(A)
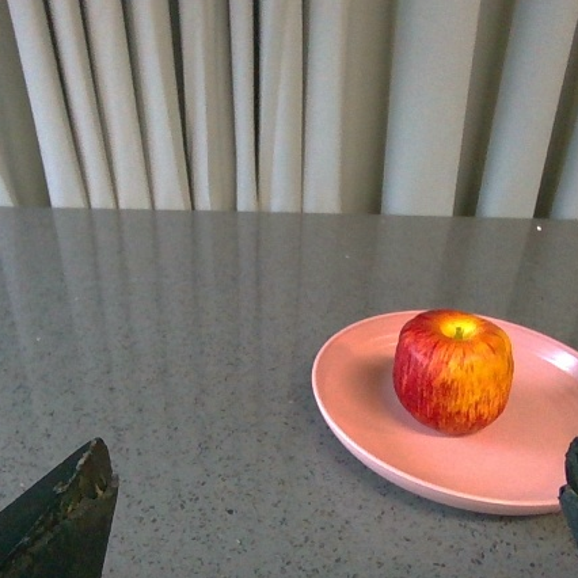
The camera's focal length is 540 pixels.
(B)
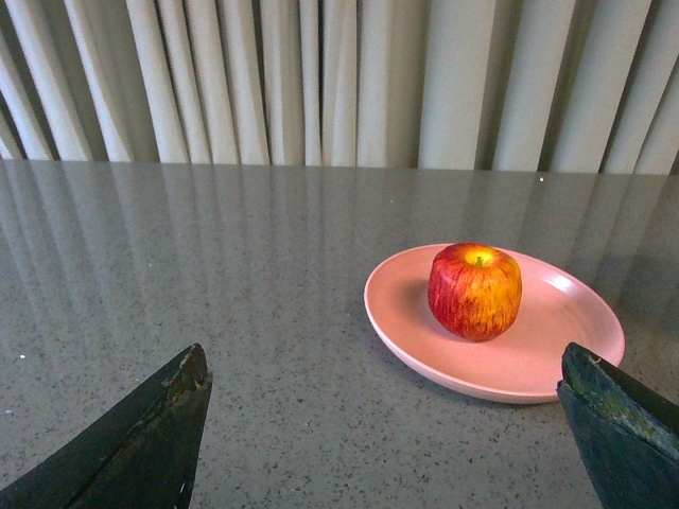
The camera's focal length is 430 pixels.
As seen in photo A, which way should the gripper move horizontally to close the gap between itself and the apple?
Right.
